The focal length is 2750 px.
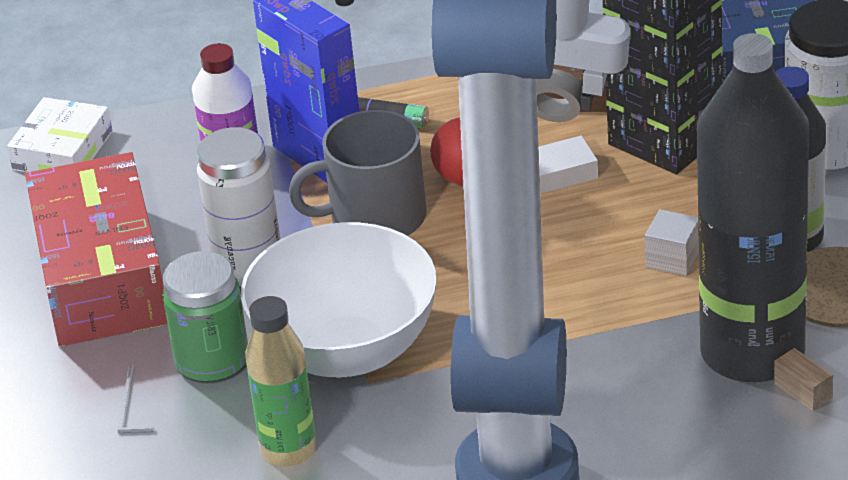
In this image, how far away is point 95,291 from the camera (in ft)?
7.699

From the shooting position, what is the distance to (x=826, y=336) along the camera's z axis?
2312 mm

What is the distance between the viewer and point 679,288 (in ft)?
7.787

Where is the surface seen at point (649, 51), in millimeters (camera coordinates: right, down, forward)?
(199, -167, 2430)

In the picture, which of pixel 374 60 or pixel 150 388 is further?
pixel 374 60

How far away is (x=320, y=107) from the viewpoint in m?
2.465

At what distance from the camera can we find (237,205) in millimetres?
2354

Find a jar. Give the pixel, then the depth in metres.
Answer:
[237, 196], 2.348 metres

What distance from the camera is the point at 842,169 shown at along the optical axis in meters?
2.484

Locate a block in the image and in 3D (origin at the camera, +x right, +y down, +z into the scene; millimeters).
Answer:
[803, 379], at (309, 113, 2234)

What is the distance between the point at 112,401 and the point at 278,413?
185 millimetres

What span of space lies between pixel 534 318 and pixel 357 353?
0.226m

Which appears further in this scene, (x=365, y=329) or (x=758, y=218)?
(x=365, y=329)

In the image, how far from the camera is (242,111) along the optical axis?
98.67 inches

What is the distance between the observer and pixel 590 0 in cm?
399.2

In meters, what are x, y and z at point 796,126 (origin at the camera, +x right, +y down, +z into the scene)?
(0.290, -0.088, 2.137)

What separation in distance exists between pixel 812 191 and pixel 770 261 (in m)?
0.183

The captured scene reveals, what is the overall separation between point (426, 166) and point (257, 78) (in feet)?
4.594
